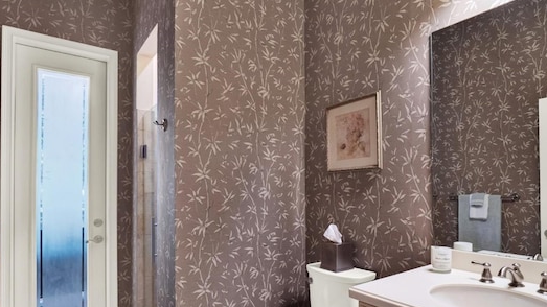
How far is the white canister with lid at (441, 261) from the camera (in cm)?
139.9
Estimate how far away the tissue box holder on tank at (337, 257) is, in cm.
182.6
